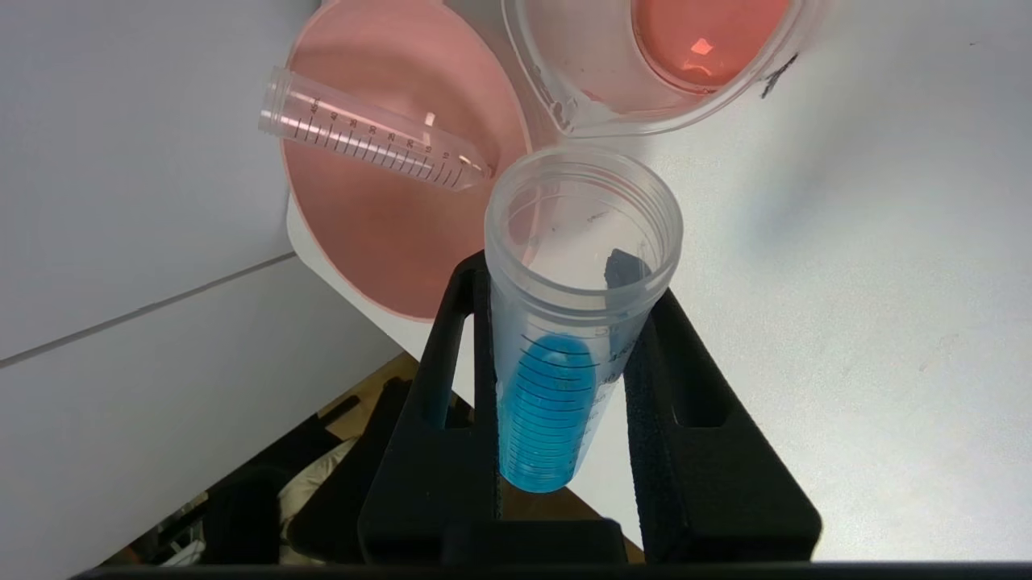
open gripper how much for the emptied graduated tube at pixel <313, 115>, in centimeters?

2.7 cm

